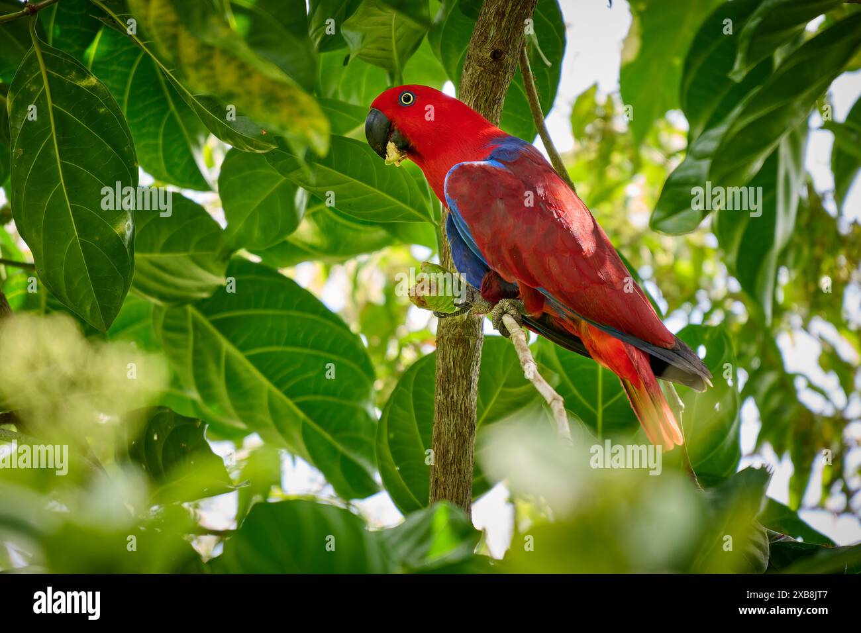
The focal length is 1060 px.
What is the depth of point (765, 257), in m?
1.036
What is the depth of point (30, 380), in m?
0.833
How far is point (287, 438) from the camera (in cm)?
105.6
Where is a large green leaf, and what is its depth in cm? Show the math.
Location: (73, 182)
Endpoints: (37, 40), (97, 326)
Apparent size = sqrt((97 - 37)**2 + (326 - 40)**2) = 292 px
Actual size ~ 22.0 cm
Depth = focal length * actual size / apparent size = 1060 * 22.0 / 292 = 79.9 cm
